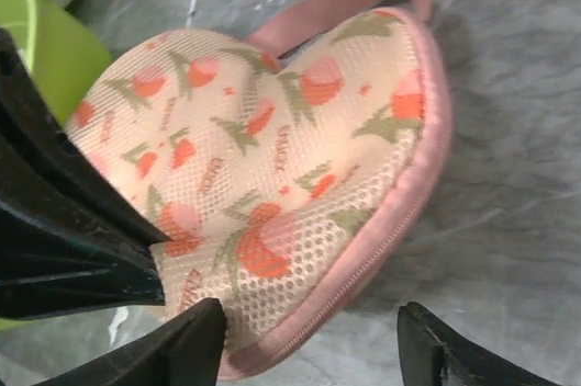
With respect to the bag at (276,159), the fingertips show up on the right side of the frame.
Vertical direction of the bag at (276,159) from the pink strap at (314,16) in the frame: down
